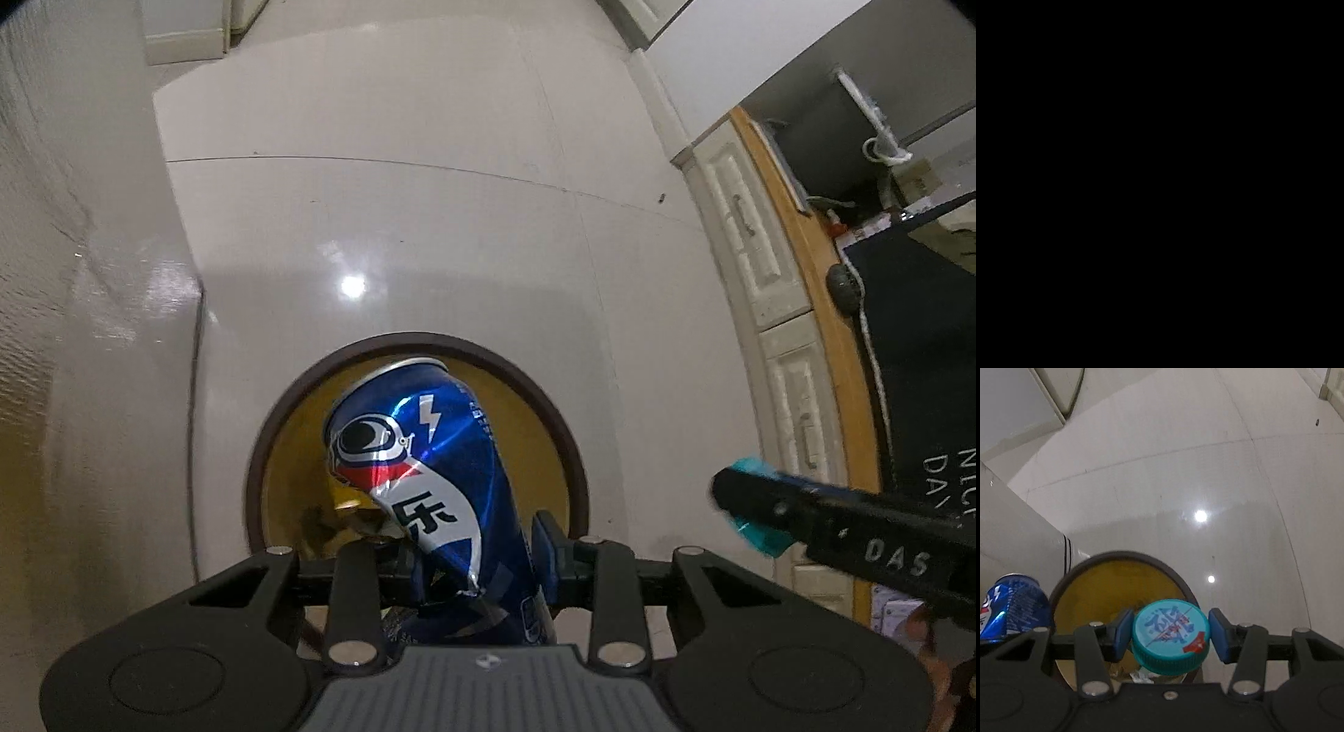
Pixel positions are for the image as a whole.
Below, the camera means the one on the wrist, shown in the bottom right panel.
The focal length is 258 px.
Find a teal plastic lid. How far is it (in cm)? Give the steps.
Position in the image: (1169, 631)
Edge pixels: (1131, 634), (1208, 640)
Apparent size = √((1208 - 1131)² + (640 - 634)²) = 77 px
Real size ≈ 3.7 cm
Depth = focal length × real size / apparent size = 258 × 3.7 / 77 = 12.4 cm
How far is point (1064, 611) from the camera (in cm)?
39.7
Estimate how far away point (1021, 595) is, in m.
0.209
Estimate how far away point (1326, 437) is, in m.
0.718
